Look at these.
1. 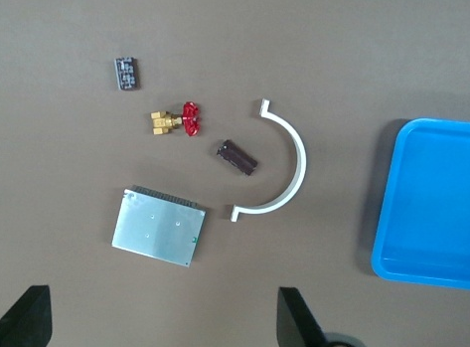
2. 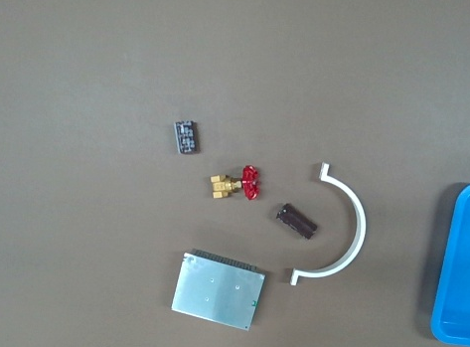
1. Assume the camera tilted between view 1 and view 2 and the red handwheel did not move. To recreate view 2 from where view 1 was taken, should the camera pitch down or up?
up
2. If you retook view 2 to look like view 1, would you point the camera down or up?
down
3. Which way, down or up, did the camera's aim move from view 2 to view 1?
down
